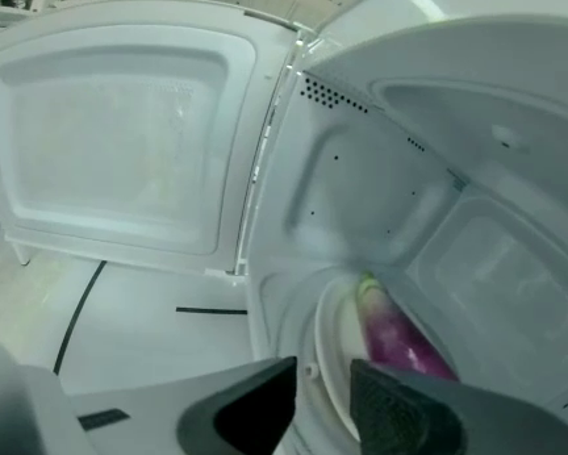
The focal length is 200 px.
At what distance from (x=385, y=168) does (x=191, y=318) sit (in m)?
0.26

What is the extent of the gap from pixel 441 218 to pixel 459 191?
0.05 metres

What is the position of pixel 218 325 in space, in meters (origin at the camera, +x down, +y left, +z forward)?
(0.098, 0.071, 0.191)

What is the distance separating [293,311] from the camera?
0.17 metres

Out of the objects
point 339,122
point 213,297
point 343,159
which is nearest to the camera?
point 339,122

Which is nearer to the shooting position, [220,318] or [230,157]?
[230,157]

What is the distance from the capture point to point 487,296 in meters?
0.16

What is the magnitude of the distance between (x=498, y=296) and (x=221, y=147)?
34.7cm

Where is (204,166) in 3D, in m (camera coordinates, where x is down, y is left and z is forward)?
(-0.053, 0.069, 0.172)

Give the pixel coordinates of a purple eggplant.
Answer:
(401, 342)

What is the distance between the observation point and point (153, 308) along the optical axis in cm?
18.5

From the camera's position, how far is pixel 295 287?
0.631 feet

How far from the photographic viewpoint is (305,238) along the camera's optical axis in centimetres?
22.4

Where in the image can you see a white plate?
[325, 357]

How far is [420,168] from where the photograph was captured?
196 millimetres

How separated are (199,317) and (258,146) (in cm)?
17.4

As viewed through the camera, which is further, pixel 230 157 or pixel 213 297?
pixel 213 297

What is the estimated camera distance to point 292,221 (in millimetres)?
205

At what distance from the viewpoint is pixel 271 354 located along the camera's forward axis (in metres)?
0.13
